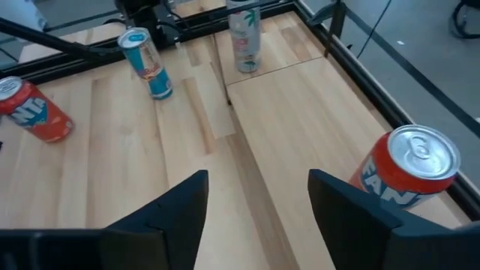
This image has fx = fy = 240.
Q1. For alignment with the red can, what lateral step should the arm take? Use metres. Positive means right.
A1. 0.131

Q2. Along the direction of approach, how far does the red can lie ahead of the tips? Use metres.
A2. 0.083

